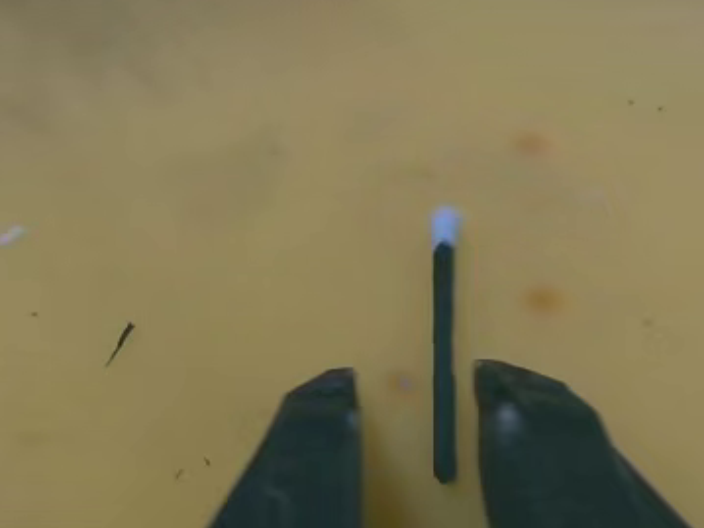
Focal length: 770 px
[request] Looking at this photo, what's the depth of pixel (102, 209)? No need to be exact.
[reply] ~124 millimetres
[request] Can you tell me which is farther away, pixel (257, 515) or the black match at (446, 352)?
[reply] the black match at (446, 352)
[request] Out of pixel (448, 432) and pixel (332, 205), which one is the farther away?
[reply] pixel (332, 205)
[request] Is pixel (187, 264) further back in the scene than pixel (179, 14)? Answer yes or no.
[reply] no
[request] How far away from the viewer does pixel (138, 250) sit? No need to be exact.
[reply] ~120 millimetres
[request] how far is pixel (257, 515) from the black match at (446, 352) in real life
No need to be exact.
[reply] ~47 millimetres
